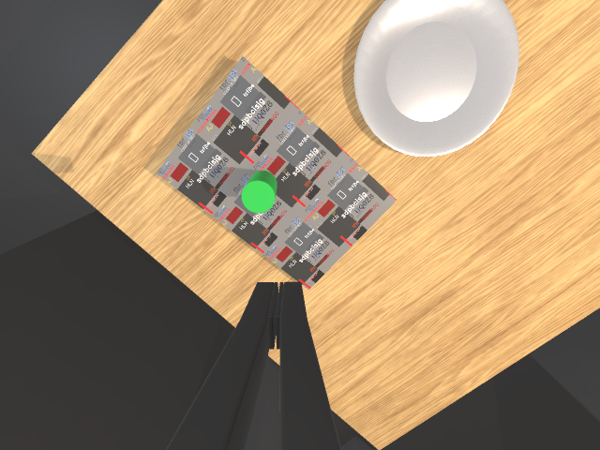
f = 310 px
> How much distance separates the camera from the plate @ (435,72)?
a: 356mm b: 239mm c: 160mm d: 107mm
a
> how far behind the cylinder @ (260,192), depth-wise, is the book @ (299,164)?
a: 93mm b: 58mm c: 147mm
b
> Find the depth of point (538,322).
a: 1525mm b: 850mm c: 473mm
c
